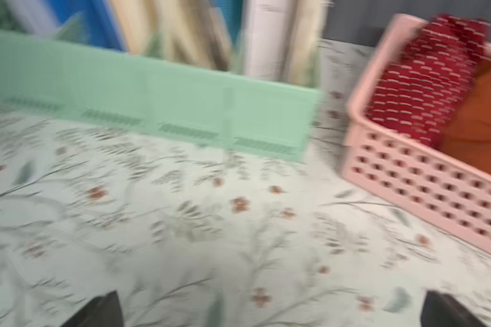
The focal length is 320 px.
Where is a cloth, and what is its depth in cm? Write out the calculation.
Location: (424, 84)
Edges: (400, 58), (469, 90)
Size in the image = sqrt((469 - 400)^2 + (90 - 58)^2) = 76 px
Actual size ≈ 8.6 cm
Depth = focal length * actual size / size in the image = 320 * 8.6 / 76 = 36.2 cm
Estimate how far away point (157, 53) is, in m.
0.336
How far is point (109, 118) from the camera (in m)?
0.329
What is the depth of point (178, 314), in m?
0.228
